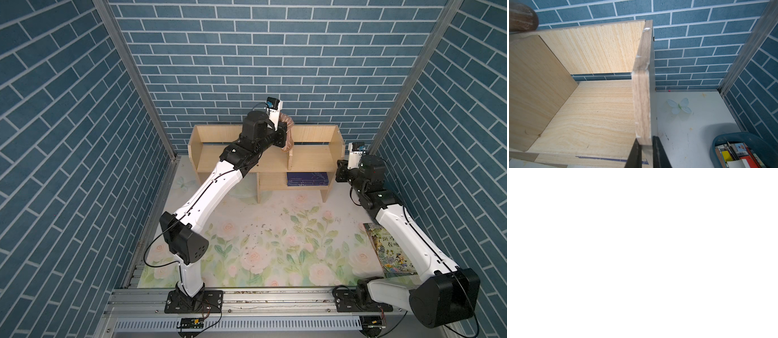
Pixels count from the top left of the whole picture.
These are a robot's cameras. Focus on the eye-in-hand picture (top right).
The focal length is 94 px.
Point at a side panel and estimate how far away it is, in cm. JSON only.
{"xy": [642, 101], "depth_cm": 6.1}
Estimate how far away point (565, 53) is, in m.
0.180
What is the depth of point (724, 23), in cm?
33.0
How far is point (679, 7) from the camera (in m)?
0.308
